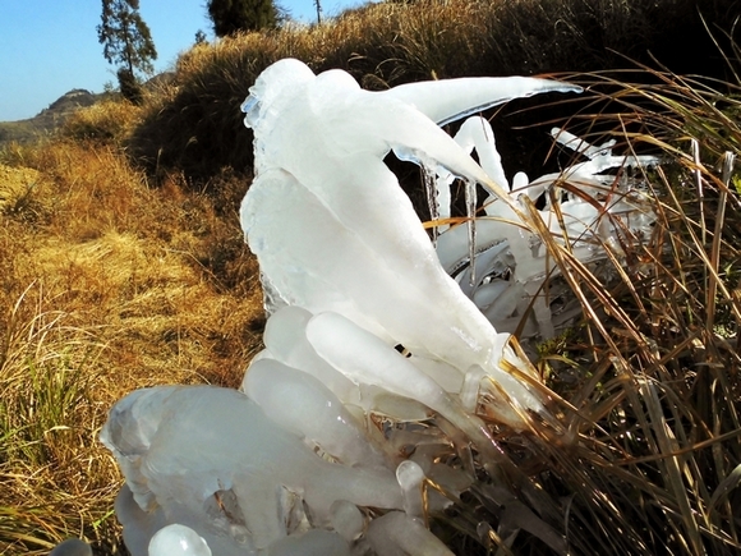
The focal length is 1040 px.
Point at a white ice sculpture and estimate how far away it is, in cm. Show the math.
Position in the image: (512, 242)
Opposite edges: (456, 280), (656, 157)
Span in pixels = √((656 − 456)² + (280 − 157)²) = 235 px
Physical span ≈ 29.4 cm
Depth = focal length × physical span / span in pixels = 1040 × 29.4 / 235 = 130.1 cm
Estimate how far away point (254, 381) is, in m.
0.983
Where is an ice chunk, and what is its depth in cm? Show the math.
Position in the image: (366, 203)
Opposite edges: (294, 60), (532, 408)
Span in pixels = √((532 − 294)² + (408 − 60)²) = 422 px
Physical span ≈ 40.8 cm
Depth = focal length × physical span / span in pixels = 1040 × 40.8 / 422 = 100.5 cm
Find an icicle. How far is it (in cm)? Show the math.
Position in the image: (472, 226)
Opposite edges: (470, 180), (473, 286)
Span in pixels = √((473 − 470)² + (286 − 180)²) = 106 px
Physical span ≈ 11.7 cm
Depth = focal length × physical span / span in pixels = 1040 × 11.7 / 106 = 114.8 cm
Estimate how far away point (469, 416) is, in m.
0.987
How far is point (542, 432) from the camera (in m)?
0.981
